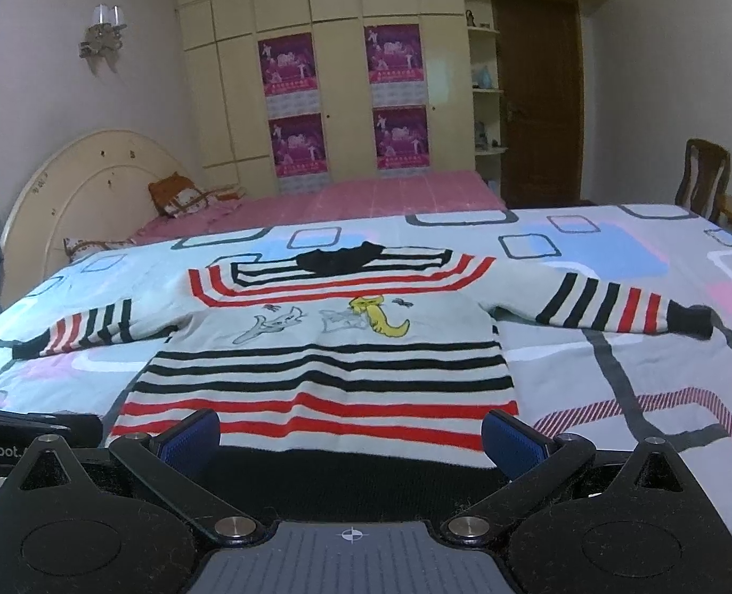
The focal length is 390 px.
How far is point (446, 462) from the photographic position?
29.1cm

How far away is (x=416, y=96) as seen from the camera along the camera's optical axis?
2.524 metres

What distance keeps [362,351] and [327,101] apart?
2552mm

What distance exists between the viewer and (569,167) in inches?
124.09

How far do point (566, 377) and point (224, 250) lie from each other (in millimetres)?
691

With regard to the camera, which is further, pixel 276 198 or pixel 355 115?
pixel 355 115

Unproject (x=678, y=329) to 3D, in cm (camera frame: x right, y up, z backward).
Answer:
(41.4, -3.6, -40.0)

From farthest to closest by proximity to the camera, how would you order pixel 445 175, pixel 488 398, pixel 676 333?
pixel 445 175 > pixel 676 333 > pixel 488 398

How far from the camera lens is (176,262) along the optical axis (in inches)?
30.45

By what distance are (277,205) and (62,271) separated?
1444mm

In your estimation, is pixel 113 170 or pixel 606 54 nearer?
pixel 113 170

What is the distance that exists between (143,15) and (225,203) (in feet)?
4.738

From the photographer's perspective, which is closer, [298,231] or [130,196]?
[298,231]

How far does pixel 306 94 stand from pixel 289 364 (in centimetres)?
258.2

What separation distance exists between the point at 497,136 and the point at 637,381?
3156mm

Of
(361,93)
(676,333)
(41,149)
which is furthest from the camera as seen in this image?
(361,93)

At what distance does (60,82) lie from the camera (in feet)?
3.893

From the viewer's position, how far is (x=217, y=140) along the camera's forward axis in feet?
8.571

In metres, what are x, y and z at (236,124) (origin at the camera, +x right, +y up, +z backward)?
(-0.924, 1.265, -2.571)

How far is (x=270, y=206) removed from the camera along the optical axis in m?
2.154

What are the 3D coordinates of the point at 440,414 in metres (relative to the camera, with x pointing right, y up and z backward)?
(0.067, -0.105, -0.340)

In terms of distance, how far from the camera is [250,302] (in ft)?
1.887

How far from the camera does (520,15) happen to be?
8.215 feet
